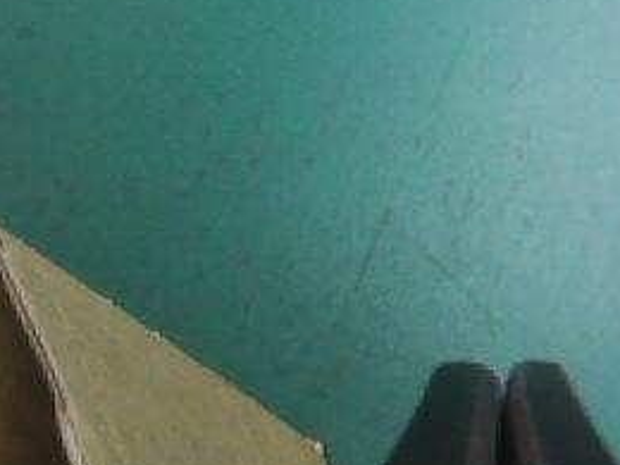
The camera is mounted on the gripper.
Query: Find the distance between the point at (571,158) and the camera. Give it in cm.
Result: 30.6
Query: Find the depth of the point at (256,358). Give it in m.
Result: 0.317
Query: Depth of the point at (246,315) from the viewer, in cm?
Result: 32.0
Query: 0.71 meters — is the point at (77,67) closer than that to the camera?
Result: Yes.
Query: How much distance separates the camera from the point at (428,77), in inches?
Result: 12.5
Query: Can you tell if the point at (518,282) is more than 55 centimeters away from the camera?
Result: No.
